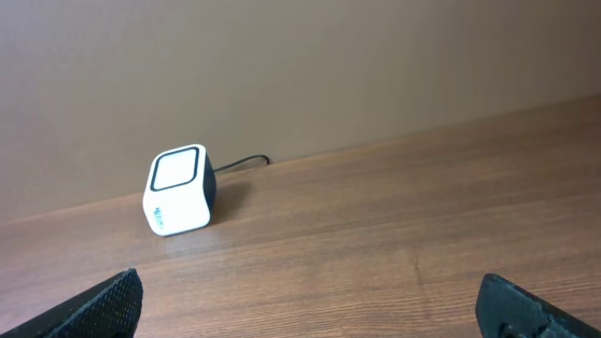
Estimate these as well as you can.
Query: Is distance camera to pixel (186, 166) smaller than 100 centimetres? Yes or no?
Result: yes
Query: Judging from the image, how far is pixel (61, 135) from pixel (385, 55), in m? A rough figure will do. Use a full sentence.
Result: A straight line from pixel (61, 135) to pixel (385, 55) would be 0.58 metres long.
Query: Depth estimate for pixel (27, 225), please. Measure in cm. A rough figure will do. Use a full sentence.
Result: The camera sees pixel (27, 225) at a depth of 67 centimetres.
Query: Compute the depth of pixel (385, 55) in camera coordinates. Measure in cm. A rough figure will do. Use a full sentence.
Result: Along the camera's viewing axis, pixel (385, 55) is 55 centimetres out.
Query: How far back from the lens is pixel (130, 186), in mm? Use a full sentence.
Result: The distance between the lens and pixel (130, 186) is 679 millimetres.
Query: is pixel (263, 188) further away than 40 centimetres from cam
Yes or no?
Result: yes
